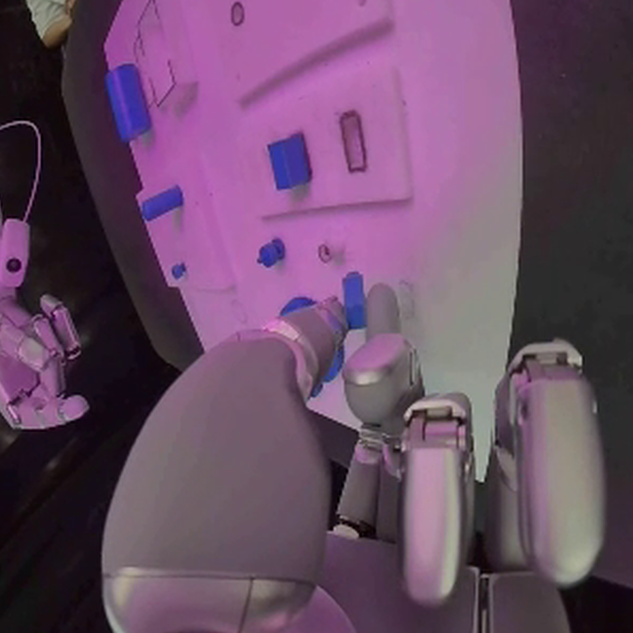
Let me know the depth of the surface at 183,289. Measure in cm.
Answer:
approx. 37.1 cm
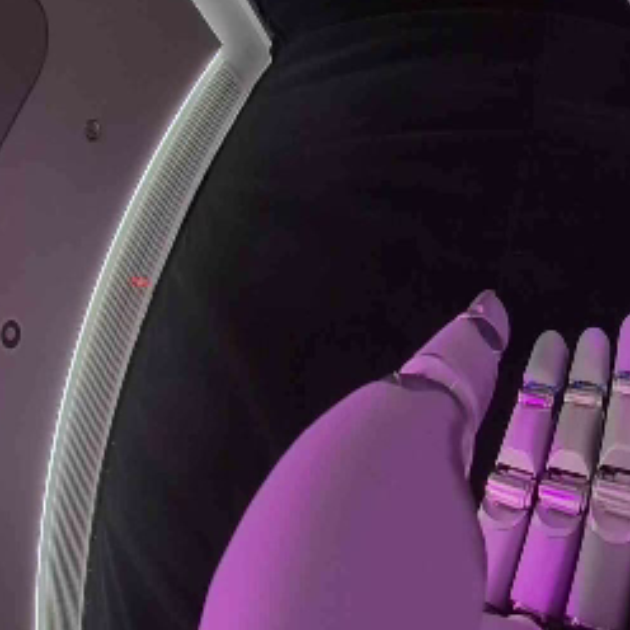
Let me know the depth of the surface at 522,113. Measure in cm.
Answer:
approx. 66.3 cm
